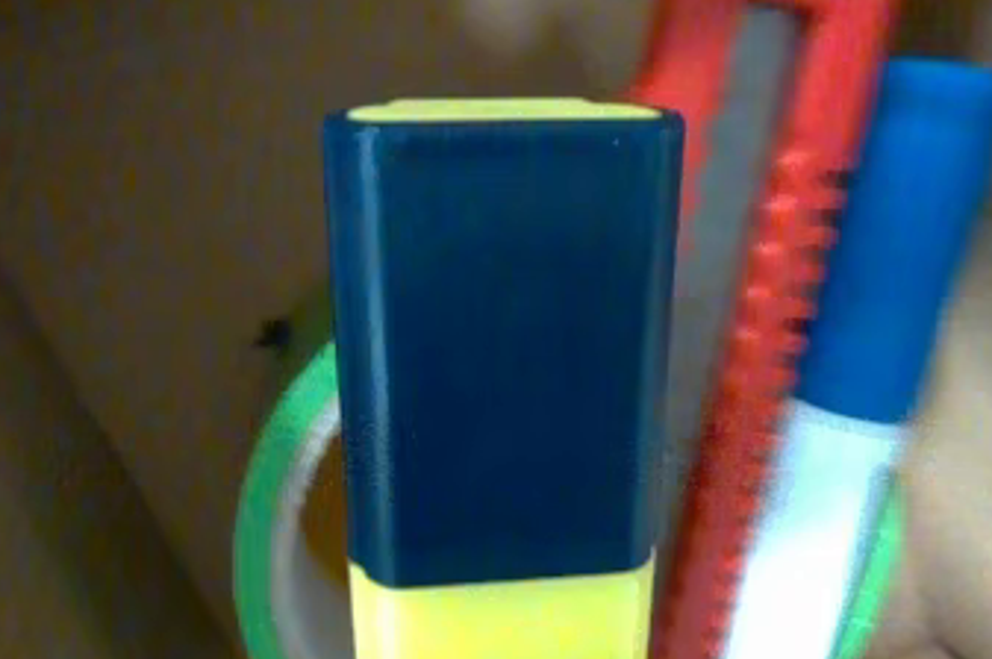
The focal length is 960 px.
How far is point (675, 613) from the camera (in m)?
0.119
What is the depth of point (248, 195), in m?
0.151
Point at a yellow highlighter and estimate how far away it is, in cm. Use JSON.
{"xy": [501, 198], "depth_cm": 6.3}
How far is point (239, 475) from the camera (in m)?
0.166
